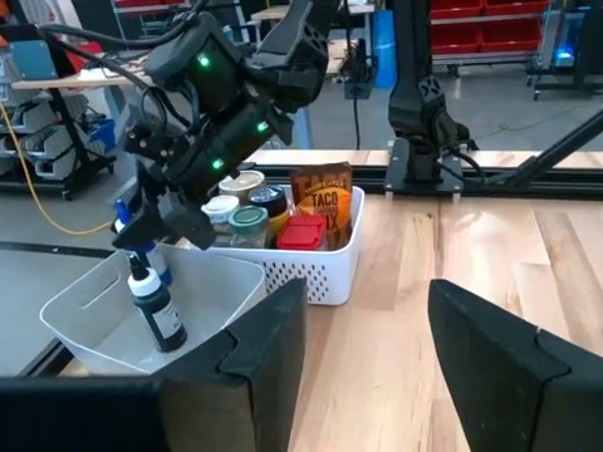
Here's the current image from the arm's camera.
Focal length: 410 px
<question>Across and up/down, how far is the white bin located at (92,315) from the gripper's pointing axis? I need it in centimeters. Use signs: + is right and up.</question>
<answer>[-27.3, -18.1]</answer>
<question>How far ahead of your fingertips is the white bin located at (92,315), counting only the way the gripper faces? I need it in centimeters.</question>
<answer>28.1</answer>
